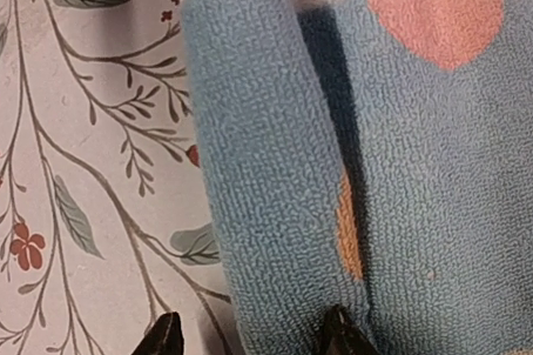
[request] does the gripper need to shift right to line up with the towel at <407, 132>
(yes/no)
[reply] Yes.
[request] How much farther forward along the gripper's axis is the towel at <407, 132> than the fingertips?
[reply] Estimated 0.019 meters.
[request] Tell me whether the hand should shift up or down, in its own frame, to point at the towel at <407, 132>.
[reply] Move the gripper up.
